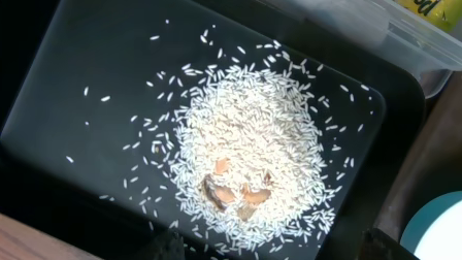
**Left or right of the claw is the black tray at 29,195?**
left

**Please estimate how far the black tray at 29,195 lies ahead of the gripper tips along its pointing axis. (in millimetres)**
about 117 mm

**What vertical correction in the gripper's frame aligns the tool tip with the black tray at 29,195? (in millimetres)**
down: 72 mm

